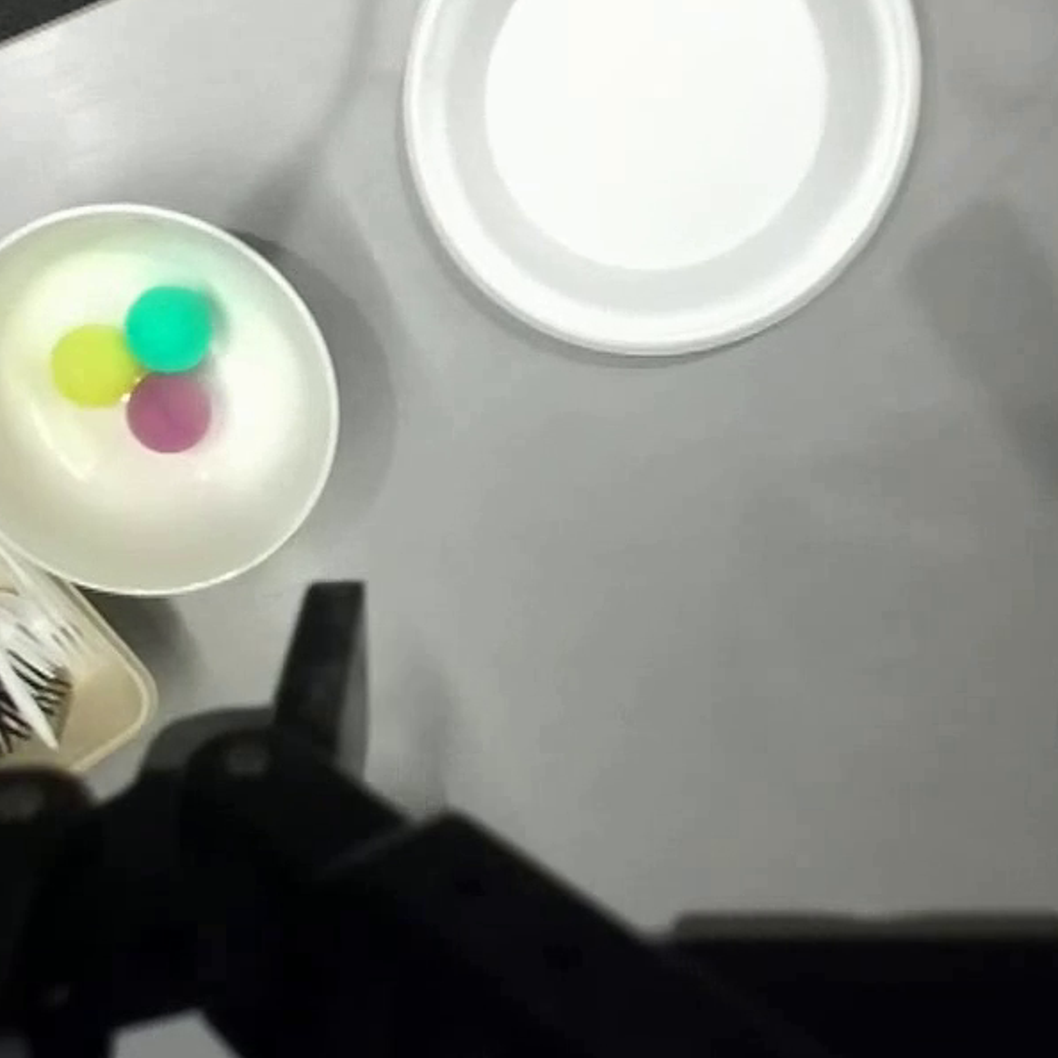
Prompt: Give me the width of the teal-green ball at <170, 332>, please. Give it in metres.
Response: about 0.040 metres

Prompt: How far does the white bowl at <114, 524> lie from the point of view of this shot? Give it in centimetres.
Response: about 61.1 centimetres

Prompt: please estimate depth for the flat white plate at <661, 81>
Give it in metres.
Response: about 0.583 metres

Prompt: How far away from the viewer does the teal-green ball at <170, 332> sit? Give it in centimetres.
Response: about 58.5 centimetres

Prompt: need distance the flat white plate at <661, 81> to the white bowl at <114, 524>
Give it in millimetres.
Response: about 322 millimetres

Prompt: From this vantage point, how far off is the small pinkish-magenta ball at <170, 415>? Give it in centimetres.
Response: about 59.4 centimetres

